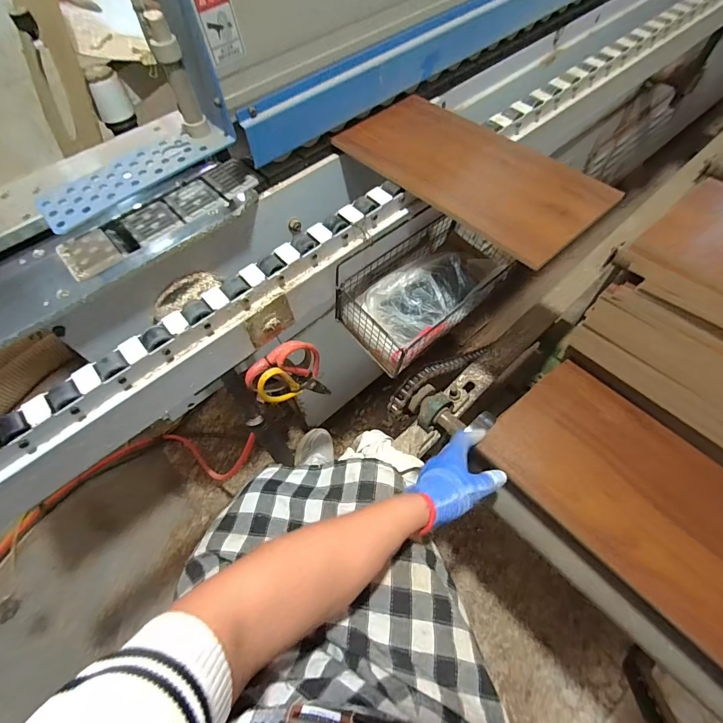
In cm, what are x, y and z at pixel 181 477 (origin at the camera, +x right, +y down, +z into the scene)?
(-59.9, 38.5, 129.2)

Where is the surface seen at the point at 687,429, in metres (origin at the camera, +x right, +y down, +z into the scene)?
(0.436, 0.090, 0.519)

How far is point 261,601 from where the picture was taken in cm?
29.2

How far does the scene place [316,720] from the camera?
0.814 feet

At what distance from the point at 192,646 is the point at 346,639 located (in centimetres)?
19.5

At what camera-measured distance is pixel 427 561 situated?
0.46m

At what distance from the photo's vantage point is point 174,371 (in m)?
0.43

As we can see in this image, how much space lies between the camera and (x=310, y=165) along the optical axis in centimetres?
57.0

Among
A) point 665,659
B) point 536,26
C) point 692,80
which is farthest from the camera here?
point 692,80

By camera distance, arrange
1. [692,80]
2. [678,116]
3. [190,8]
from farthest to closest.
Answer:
1. [678,116]
2. [692,80]
3. [190,8]

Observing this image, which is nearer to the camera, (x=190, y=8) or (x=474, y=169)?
(x=190, y=8)

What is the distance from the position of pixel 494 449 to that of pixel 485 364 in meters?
0.23

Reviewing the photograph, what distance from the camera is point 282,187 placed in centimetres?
55.7

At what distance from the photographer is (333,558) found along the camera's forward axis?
0.33 m

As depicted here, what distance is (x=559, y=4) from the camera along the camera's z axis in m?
0.72

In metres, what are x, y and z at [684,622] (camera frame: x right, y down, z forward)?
(0.333, 0.269, 0.400)

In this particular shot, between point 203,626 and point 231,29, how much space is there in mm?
543

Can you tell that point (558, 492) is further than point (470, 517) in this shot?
No

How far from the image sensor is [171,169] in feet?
1.51

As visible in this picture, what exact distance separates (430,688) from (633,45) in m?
1.03

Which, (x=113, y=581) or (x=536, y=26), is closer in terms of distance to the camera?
(x=536, y=26)

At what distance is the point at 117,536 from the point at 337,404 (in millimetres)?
781

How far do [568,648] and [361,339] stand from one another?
1.02 metres
